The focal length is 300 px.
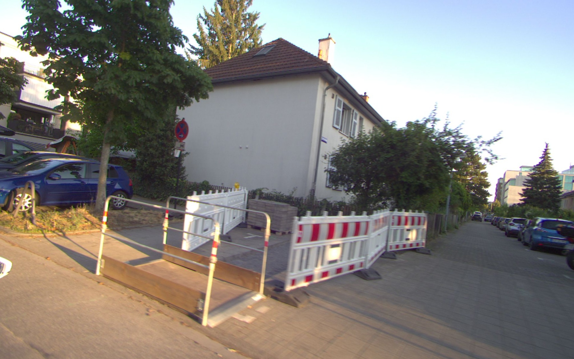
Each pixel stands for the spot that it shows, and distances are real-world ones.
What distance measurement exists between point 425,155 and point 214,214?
553cm

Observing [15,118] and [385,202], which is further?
[15,118]

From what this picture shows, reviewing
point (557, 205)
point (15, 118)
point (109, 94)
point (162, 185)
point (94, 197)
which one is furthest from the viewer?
point (557, 205)

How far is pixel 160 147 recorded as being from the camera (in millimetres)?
13850

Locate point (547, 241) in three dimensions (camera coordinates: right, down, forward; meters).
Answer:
(12.14, 2.44, 13.80)

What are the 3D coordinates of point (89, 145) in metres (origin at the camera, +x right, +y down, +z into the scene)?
(-11.49, -2.31, 17.06)

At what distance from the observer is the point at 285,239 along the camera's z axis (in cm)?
828

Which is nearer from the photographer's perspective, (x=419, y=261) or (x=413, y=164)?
(x=419, y=261)

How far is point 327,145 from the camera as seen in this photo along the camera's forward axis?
12759mm

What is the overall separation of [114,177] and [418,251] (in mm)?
9765

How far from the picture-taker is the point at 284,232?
8475 millimetres

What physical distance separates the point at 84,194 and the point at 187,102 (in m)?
3.96

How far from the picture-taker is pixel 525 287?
6.07 meters

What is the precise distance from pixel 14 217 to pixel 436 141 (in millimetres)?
10899

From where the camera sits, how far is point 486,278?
6.50m

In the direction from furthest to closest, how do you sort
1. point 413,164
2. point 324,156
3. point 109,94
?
1. point 324,156
2. point 413,164
3. point 109,94

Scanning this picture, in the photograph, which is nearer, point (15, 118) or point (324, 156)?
point (324, 156)

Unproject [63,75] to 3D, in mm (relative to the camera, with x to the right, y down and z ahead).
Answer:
(-5611, -2676, 7349)

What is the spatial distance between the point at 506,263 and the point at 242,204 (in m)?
8.28

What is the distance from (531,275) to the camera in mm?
7324

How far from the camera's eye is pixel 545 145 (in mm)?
46766

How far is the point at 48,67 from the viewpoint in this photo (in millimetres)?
6525

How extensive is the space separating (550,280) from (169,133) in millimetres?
14263
